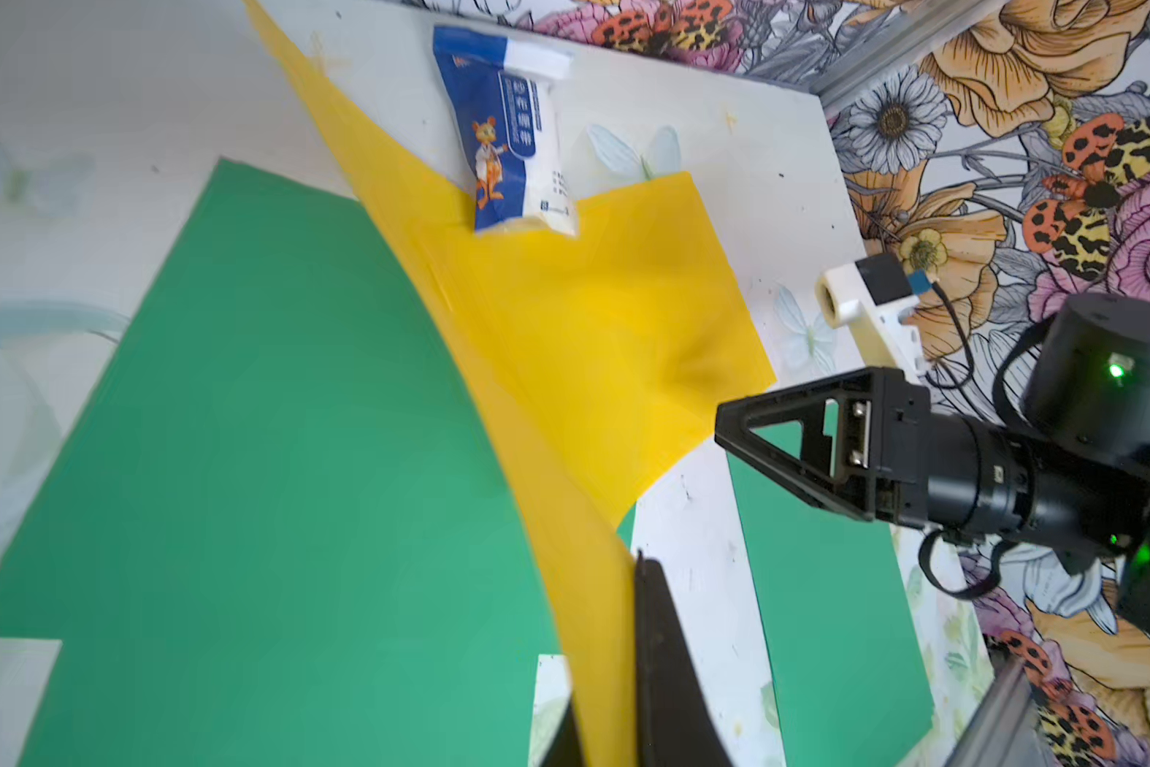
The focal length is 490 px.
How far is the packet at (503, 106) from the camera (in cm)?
33.3
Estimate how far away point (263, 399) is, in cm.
25.0
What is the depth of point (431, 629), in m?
0.268
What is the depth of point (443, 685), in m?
0.265
